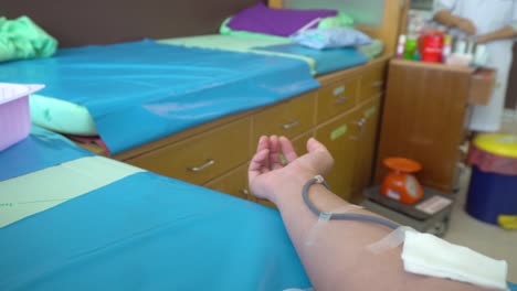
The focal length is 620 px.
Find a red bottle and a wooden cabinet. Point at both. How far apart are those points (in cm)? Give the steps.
Red bottle: pixel (432, 46), depth ≈ 319.6 cm
Wooden cabinet: pixel (288, 119), depth ≈ 255.5 cm
Gap in the image plane ≈ 86.8 cm
Depth gap = 319.6 - 255.5 = 64.1 cm
Distance = √(gap in the image plane² + depth gap²) = √(86.8² + 64.1²) = 107.9 cm
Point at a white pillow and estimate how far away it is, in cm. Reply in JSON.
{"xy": [330, 38], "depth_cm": 292.1}
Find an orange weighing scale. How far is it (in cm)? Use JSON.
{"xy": [402, 181], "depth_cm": 301.9}
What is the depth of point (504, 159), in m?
2.937
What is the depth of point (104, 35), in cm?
280.9
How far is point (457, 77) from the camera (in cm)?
304.3
